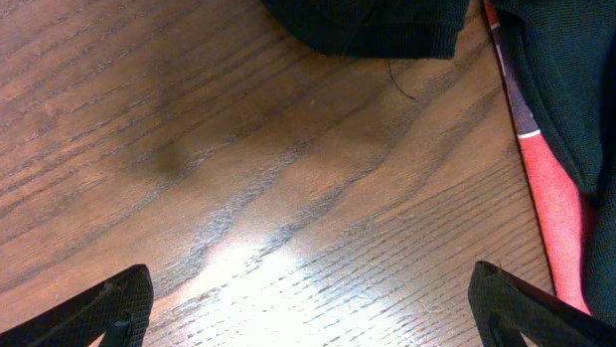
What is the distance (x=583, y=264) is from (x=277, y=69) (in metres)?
0.164

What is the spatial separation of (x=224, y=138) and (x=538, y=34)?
0.409 feet

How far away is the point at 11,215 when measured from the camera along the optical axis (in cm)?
13.4

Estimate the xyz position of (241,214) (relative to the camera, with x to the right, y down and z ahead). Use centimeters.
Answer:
(-2.9, 1.8, 14.1)

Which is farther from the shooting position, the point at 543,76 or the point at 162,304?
the point at 162,304

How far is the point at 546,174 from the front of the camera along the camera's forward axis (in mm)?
141

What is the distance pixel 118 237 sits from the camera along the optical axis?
0.139 meters

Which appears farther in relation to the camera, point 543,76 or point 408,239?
point 408,239

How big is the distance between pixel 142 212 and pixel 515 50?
164mm

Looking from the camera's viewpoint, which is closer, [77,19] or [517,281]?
[517,281]

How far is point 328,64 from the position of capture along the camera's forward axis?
0.438 ft

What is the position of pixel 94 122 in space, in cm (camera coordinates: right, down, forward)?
(-8.7, -2.1, 13.1)

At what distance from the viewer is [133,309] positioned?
8.8 cm

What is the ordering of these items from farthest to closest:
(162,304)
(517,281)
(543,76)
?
(162,304) → (543,76) → (517,281)

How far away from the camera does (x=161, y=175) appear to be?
0.446 ft

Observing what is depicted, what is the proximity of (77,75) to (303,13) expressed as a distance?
94 mm

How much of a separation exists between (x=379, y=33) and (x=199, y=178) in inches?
3.66

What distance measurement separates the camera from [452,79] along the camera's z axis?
138mm

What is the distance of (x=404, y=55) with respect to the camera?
124 mm

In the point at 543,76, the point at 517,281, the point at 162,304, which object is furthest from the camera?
the point at 162,304

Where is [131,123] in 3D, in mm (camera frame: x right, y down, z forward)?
(-72, -20, 132)

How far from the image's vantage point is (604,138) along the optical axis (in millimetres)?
131

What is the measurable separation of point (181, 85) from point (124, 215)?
6.1 centimetres
